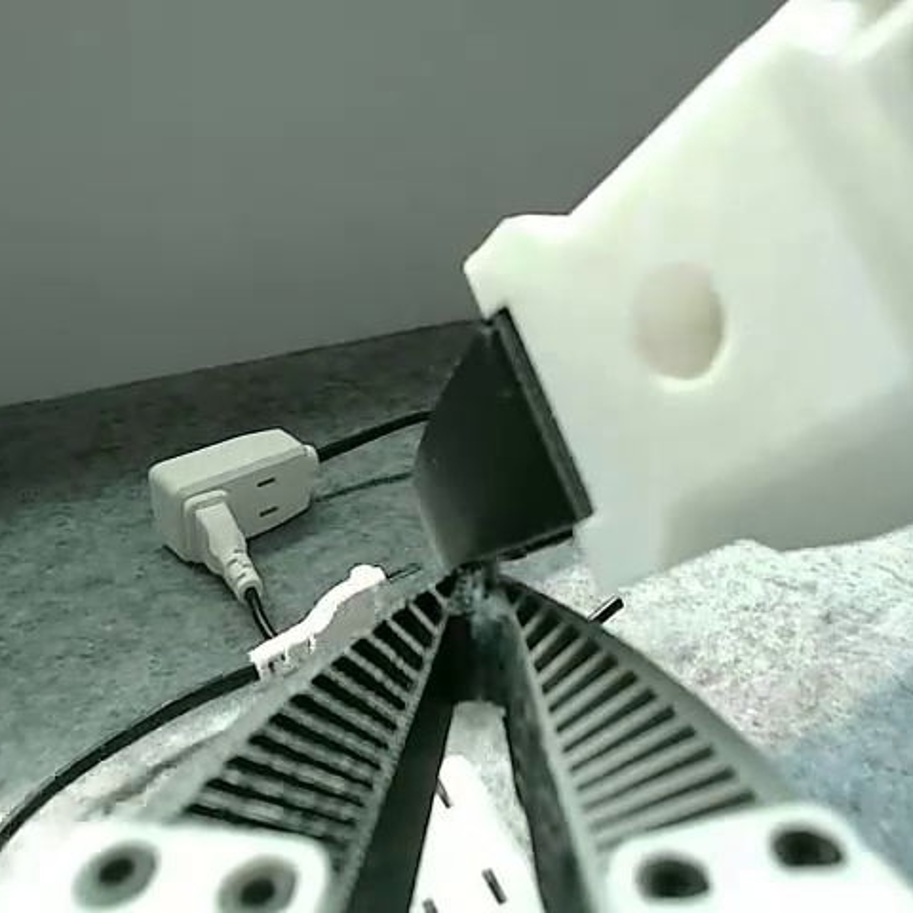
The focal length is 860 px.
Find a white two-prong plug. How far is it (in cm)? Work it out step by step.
Position in the image: (225, 493)
Opposite edges: (190, 561), (257, 433)
Apparent span = √((257 − 190)² + (561 − 433)²) = 144 px
True span ≈ 4.8 cm
Depth = focal length × true span / apparent span = 860 × 4.8 / 144 = 28.7 cm
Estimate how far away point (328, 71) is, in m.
0.395
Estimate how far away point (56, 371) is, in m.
0.378
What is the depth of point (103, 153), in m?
0.357
